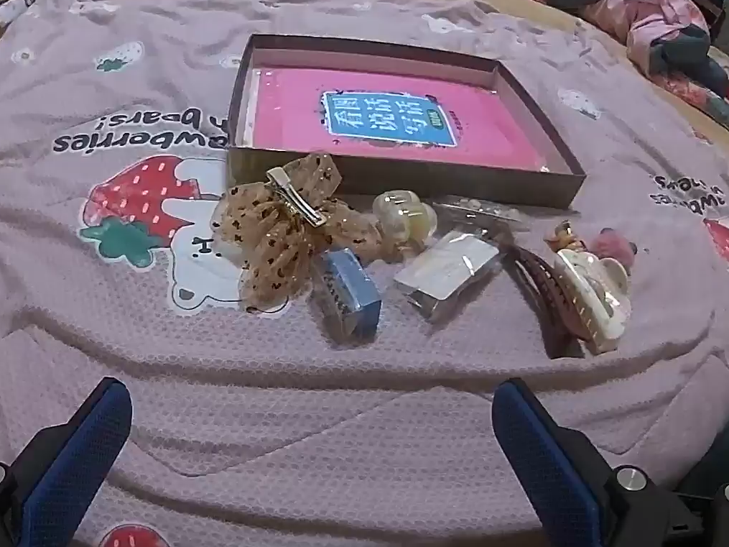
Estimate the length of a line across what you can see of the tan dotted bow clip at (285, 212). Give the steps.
True size ≈ 6.4 cm
Edges: (267, 173), (310, 265)
Size in pixels = √((310 - 267)² + (265 - 173)²) = 102 px
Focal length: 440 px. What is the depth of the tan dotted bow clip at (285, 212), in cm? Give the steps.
Depth = focal length · true size / size in pixels = 440 · 6.4 / 102 = 27.6 cm
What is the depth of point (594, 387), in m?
0.23
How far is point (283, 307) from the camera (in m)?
0.26
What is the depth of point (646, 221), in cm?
34.2
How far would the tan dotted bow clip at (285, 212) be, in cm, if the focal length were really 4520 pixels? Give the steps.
Depth = focal length · true size / size in pixels = 4520 · 6.4 / 102 = 283.6 cm
